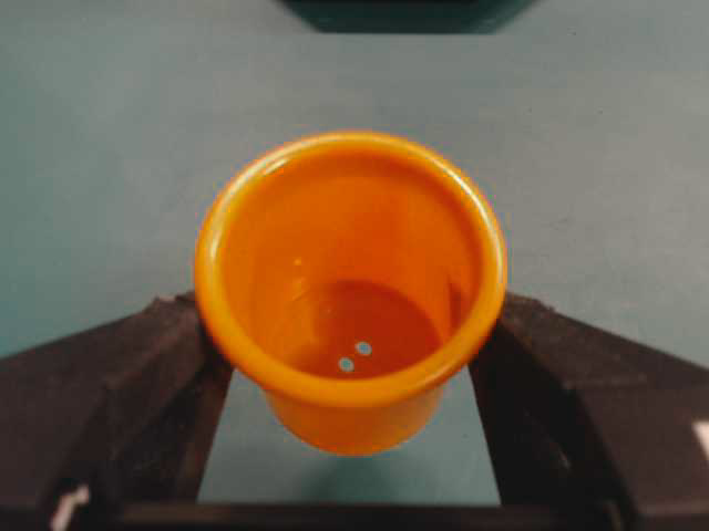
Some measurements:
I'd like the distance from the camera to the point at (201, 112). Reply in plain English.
The distance between the camera and the point at (201, 112) comes out to 210 millimetres.
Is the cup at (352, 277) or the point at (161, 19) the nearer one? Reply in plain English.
In the comparison between the cup at (352, 277) and the point at (161, 19), the closer to the camera is the cup at (352, 277).
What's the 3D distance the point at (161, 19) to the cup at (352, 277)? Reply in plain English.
The distance from the point at (161, 19) to the cup at (352, 277) is 118 millimetres.
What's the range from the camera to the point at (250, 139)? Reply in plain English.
The camera sees the point at (250, 139) at a depth of 206 millimetres.
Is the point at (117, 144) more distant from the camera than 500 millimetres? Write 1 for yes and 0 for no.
0
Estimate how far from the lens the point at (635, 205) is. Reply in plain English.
The point at (635, 205) lies at roughly 195 millimetres from the camera.
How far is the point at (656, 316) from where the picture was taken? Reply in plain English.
The distance between the camera and the point at (656, 316) comes out to 184 millimetres.
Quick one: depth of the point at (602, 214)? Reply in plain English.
The point at (602, 214) is at a depth of 195 millimetres.
